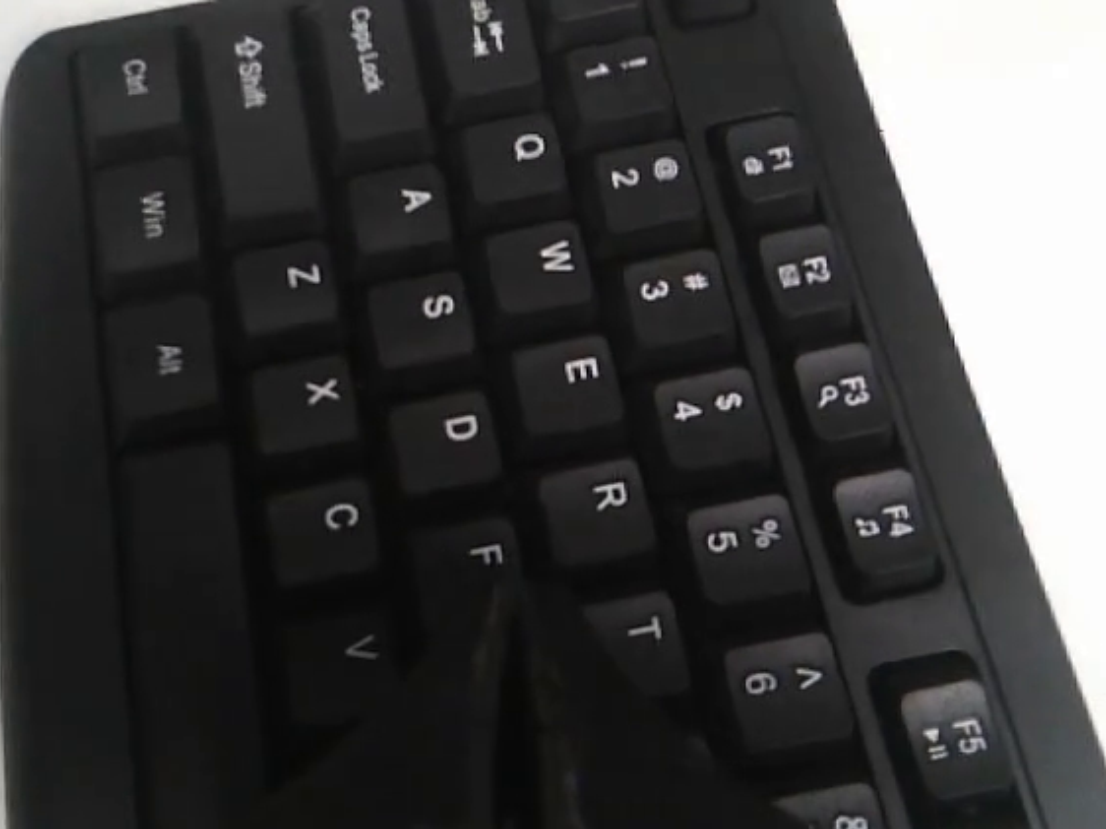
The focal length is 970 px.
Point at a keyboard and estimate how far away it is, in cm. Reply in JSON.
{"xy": [465, 296], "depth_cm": 14.7}
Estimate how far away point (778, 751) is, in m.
0.13
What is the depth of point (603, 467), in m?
0.14
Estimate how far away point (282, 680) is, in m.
0.13
